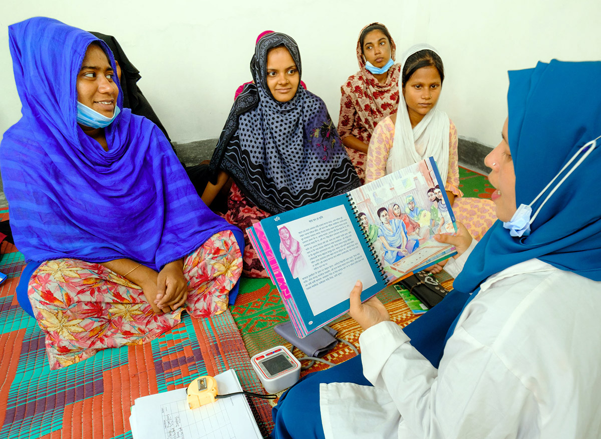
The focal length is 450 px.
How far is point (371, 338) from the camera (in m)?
0.727
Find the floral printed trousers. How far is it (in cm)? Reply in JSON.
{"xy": [121, 302], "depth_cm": 122.1}
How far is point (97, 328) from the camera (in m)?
1.181
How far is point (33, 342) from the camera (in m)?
1.239
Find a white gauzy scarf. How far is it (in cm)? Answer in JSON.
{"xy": [420, 134], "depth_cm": 160.6}
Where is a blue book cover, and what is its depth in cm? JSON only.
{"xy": [355, 242], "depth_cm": 91.8}
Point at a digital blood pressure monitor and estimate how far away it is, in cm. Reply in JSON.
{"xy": [276, 369], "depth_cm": 100.3}
